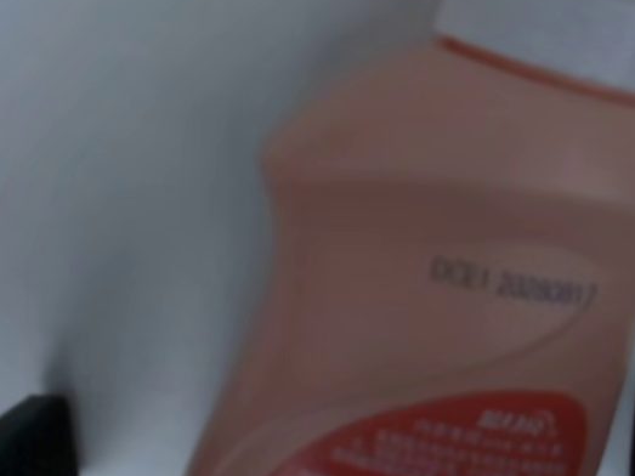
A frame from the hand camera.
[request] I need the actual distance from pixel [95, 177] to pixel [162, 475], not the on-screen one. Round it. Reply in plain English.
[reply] Pixel [162, 475] lies at a distance from pixel [95, 177] of about 6 cm.
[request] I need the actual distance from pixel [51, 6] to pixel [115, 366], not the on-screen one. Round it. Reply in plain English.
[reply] Pixel [115, 366] lies at a distance from pixel [51, 6] of about 6 cm.
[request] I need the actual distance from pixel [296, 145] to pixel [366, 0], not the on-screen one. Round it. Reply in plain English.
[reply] Pixel [366, 0] lies at a distance from pixel [296, 145] of about 2 cm.
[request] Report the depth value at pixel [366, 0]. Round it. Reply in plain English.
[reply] The camera sees pixel [366, 0] at a depth of 11 cm.
